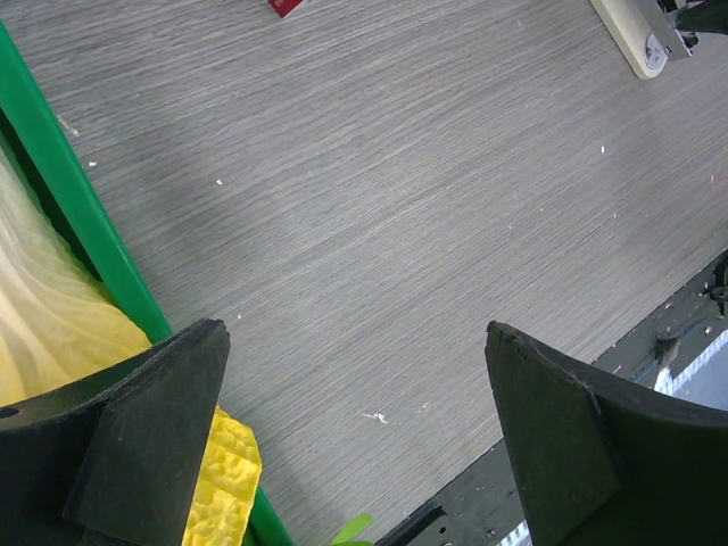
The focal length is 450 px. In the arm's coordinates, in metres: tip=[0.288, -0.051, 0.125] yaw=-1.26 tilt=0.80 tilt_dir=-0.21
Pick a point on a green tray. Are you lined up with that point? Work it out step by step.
Green tray: pixel (43, 154)
Where the gripper would land if lowered vertically: (262, 270)
Gap right in the picture ≈ -0.086 m
Gap up in the picture ≈ 0.057 m
Picture right, in the arm's axes = (cos(yaw), sin(yaw)) = (cos(-1.26), sin(-1.26)) = (0.306, -0.952)
Picture up, in the arm's axes = (-sin(yaw), cos(yaw)) = (0.952, 0.306)
Move = gap right × picture right + gap up × picture up = -0.086 × (0.306, -0.952) + 0.057 × (0.952, 0.306) = (0.028, 0.099) m
New position = tip + move = (0.288, -0.051) + (0.028, 0.099) = (0.316, 0.048) m
Distance to move = √(0.028² + 0.099²) = 0.103 m
Lined up (within 0.02 m)? 0.103 ≥ 0.02, so no
